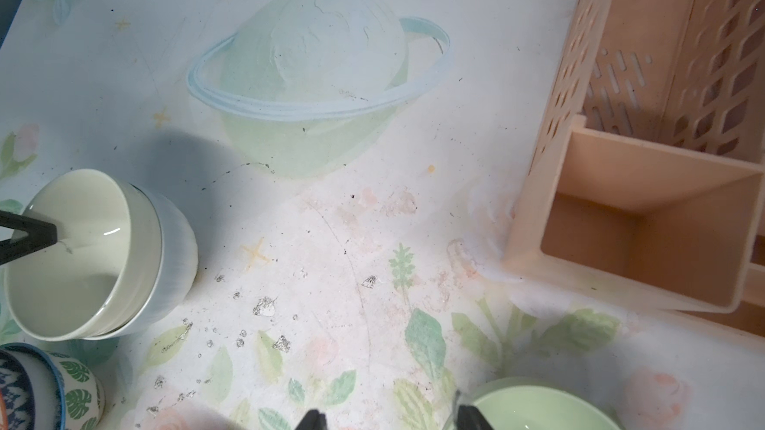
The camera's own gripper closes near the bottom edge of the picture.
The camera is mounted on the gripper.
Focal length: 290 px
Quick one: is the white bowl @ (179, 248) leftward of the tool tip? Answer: yes
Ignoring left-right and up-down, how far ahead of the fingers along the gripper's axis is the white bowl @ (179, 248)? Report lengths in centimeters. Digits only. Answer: 14.7
